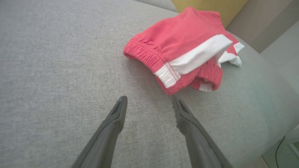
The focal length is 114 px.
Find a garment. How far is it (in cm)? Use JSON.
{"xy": [184, 42], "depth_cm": 11.3}
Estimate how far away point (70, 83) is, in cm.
11.5
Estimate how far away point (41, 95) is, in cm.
10.0
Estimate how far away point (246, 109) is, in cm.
20.4
